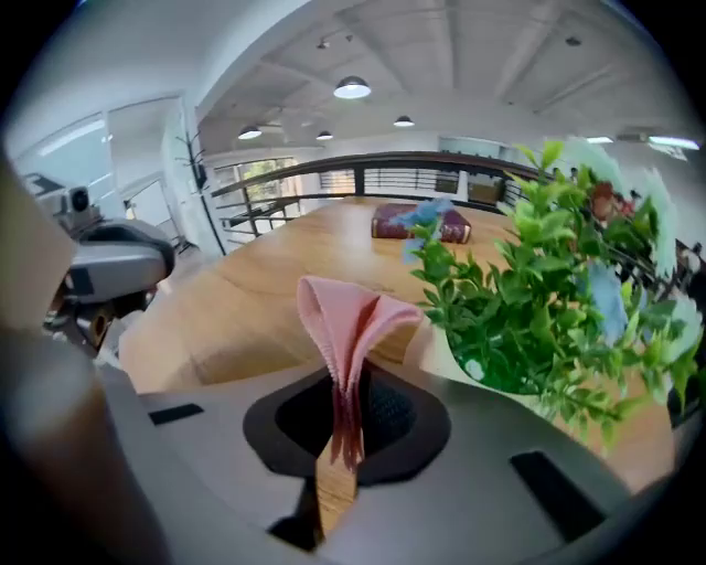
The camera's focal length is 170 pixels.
The nearer to the camera, of the surface at (421,134) and the surface at (290,174), is the surface at (290,174).
In this image, the depth of the surface at (253,371) is roughly 13.9 cm.
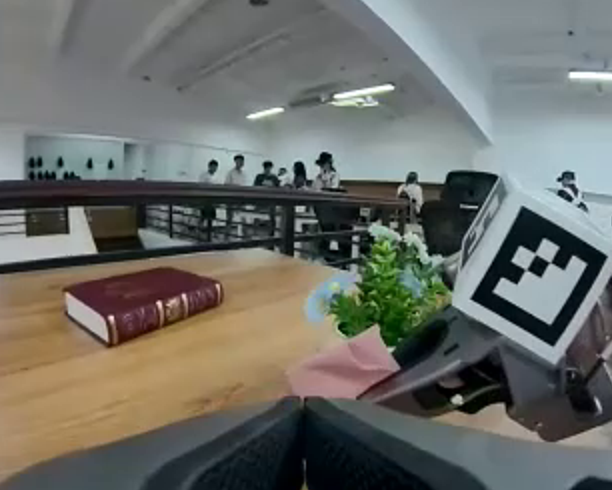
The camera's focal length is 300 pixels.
The nearer to the camera, of the surface at (241,471) and the surface at (189,1), is the surface at (241,471).
In this image, the depth of the surface at (473,7) is roughly 262.5 cm.
